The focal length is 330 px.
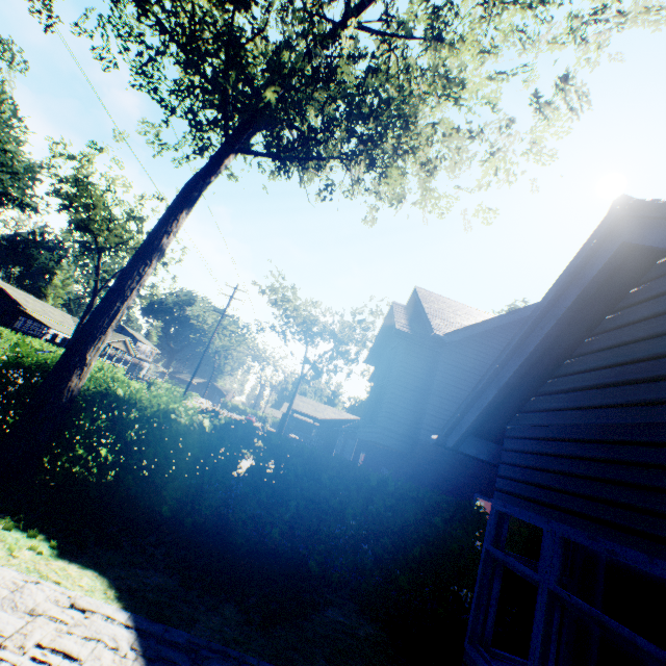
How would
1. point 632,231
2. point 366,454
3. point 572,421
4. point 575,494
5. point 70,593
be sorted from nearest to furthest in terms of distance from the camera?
point 632,231
point 575,494
point 572,421
point 70,593
point 366,454

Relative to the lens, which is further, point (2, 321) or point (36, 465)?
point (2, 321)

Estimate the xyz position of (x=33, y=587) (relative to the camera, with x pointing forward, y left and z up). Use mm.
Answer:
(3680, 3306, -2812)

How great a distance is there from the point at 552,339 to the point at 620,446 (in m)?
1.13

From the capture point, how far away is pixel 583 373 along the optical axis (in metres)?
3.49

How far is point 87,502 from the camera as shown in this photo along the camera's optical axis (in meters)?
6.08

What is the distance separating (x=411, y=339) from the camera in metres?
11.3

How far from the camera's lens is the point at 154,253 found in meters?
7.57

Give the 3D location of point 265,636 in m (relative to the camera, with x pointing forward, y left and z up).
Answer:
(4.30, 0.87, -3.92)

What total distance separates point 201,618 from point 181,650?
65 centimetres

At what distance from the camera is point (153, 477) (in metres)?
6.41

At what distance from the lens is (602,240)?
3.11 metres

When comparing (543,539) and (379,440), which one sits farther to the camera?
(379,440)

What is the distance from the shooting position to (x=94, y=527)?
5.29m

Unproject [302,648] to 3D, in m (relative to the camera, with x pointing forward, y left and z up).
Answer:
(4.32, 0.40, -4.10)

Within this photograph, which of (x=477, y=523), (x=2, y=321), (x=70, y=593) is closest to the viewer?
(x=70, y=593)

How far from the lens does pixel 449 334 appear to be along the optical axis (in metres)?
11.1

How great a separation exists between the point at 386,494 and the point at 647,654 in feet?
16.0

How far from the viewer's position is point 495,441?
15.3 ft

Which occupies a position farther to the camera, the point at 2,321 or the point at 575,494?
the point at 2,321

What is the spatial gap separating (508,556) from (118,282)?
8.20 meters

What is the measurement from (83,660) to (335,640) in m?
3.22

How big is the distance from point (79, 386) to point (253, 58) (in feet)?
28.3
